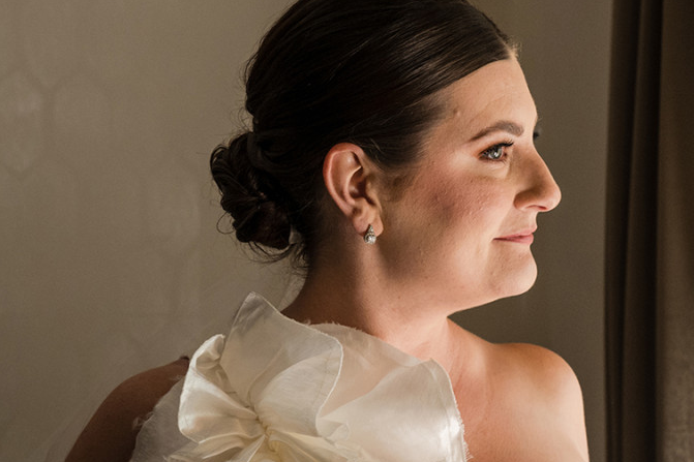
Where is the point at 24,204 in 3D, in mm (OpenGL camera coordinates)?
(-622, 47, -2468)

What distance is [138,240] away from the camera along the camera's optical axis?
2.48 metres

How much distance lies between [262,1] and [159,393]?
1.62 metres

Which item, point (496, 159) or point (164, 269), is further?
point (164, 269)

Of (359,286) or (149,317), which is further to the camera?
(149,317)

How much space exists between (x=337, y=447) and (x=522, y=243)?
0.37 metres

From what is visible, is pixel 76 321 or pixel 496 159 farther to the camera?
pixel 76 321

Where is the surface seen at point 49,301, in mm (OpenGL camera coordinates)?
(-580, -143, -2462)

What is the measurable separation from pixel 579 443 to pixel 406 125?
1.42ft

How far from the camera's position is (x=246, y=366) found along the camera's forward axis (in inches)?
33.7

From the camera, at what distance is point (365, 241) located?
1.11m

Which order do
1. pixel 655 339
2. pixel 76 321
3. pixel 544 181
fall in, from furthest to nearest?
pixel 76 321 → pixel 655 339 → pixel 544 181

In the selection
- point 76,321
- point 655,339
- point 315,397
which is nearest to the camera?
point 315,397

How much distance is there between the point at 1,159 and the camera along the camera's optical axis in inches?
97.3

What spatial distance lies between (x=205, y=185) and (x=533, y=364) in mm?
1279

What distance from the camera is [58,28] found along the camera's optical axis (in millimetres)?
2490

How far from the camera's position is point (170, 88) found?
8.19 ft

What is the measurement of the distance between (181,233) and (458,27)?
1.46 m

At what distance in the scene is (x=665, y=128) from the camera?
1.66m

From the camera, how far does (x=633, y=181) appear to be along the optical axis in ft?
5.72

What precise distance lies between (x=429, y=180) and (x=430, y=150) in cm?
3

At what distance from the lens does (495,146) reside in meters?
1.11

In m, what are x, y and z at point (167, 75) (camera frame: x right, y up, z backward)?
(-0.35, 0.30, -2.50)
